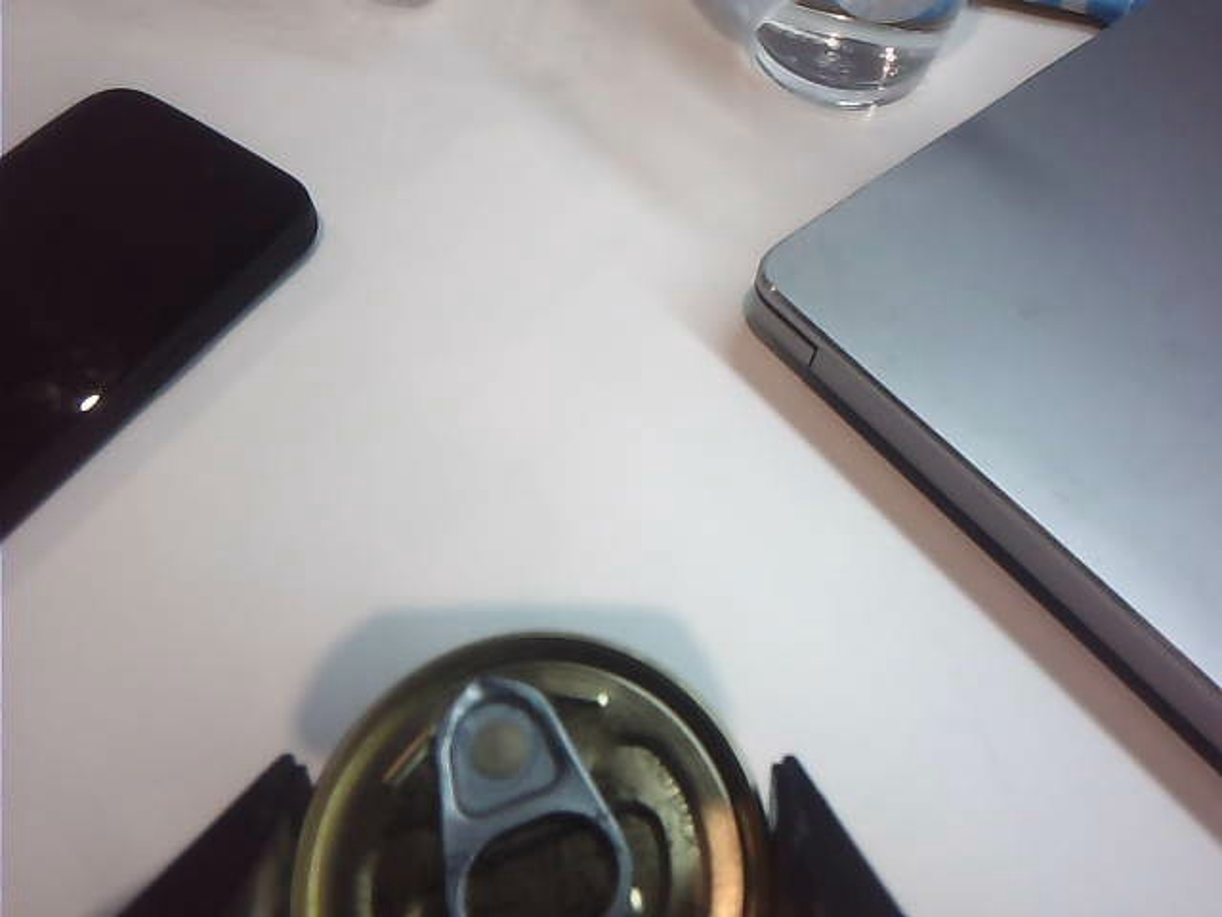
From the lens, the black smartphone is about 22 cm away.
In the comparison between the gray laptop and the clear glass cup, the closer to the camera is the gray laptop.
